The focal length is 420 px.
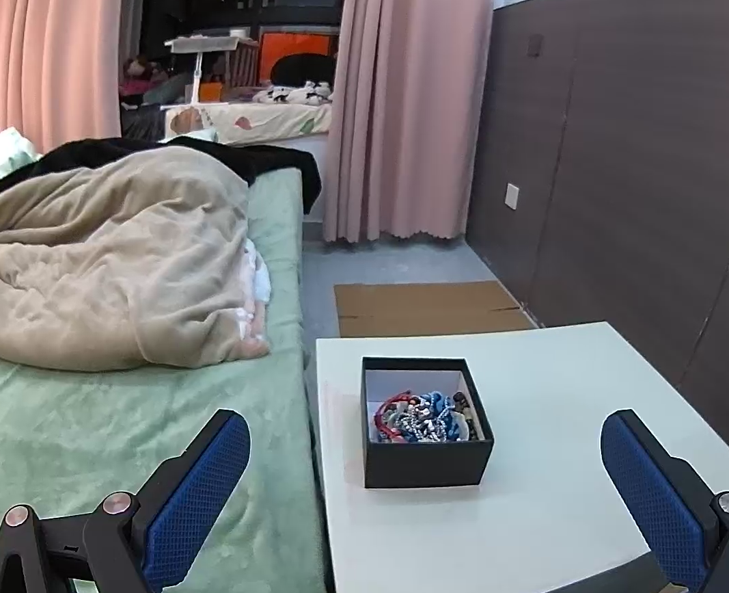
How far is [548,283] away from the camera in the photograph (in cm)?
134.0

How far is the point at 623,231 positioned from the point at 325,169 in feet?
4.04

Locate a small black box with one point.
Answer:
(427,457)

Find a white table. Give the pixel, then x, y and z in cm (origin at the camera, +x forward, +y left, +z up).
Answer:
[557, 498], at (31.7, -16.7, -18.4)

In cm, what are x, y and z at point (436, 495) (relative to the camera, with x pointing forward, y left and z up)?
(33.1, -5.8, -17.2)

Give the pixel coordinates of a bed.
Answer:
(78, 430)

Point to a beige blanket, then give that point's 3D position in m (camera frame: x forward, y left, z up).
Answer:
(78, 265), at (0.557, 0.459, 0.046)

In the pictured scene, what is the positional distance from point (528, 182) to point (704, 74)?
860 millimetres

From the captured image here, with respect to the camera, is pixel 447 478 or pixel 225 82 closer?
pixel 447 478

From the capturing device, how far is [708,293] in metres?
0.67

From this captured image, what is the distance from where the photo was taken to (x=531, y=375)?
48.2 centimetres

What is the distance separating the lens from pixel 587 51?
0.99m

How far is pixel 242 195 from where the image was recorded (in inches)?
34.74

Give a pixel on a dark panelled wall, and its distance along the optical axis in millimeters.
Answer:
[727,169], 583 millimeters

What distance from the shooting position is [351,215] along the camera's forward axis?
6.077 ft

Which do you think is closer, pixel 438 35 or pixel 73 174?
pixel 73 174

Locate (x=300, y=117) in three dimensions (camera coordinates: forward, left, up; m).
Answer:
(1.753, 0.302, 0.794)

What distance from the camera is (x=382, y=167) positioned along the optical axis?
178.9cm

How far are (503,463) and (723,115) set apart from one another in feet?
2.71

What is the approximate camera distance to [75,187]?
0.67 metres

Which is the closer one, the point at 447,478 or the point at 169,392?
the point at 447,478

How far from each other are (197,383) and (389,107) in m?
1.55
